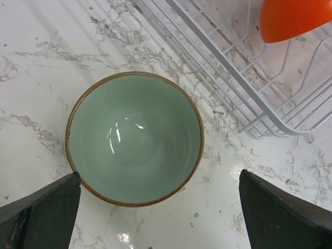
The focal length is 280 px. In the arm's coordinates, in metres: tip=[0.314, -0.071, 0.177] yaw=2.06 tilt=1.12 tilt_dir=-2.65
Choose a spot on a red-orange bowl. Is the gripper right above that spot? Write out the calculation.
Red-orange bowl: pixel (313, 3)
Spot straight below the gripper: (162, 190)
Error right in the image ≈ 0.132 m
Error up in the image ≈ 0.155 m
Image right, in the arm's axes = (cos(yaw), sin(yaw)) = (cos(2.06), sin(2.06)) = (-0.470, 0.883)
Image up, in the arm's axes = (-sin(yaw), cos(yaw)) = (-0.883, -0.470)
Move = error right * image right + error up * image up = 0.132 * (-0.470, 0.883) + 0.155 * (-0.883, -0.470) = (-0.199, 0.044) m
Goal = tip + move = (0.314, -0.071) + (-0.199, 0.044) = (0.115, -0.027) m
Length of the move = sqrt((-0.199)^2 + 0.044^2) = 0.204 m
Lined up (within 0.02 m)? 0.204 >= 0.02, so no
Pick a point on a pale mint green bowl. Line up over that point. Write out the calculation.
Pale mint green bowl: pixel (135, 139)
Spot straight below the gripper: (162, 190)
Error right in the image ≈ -0.028 m
Error up in the image ≈ 0.056 m
Image right, in the arm's axes = (cos(yaw), sin(yaw)) = (cos(2.06), sin(2.06)) = (-0.470, 0.883)
Image up, in the arm's axes = (-sin(yaw), cos(yaw)) = (-0.883, -0.470)
Move = error right * image right + error up * image up = -0.028 * (-0.470, 0.883) + 0.056 * (-0.883, -0.470) = (-0.036, -0.051) m
Goal = tip + move = (0.314, -0.071) + (-0.036, -0.051) = (0.278, -0.122) m
Length of the move = sqrt((-0.036)^2 + (-0.051)^2) = 0.062 m
Lined up before moving (within 0.02 m)? 0.062 >= 0.02, so no
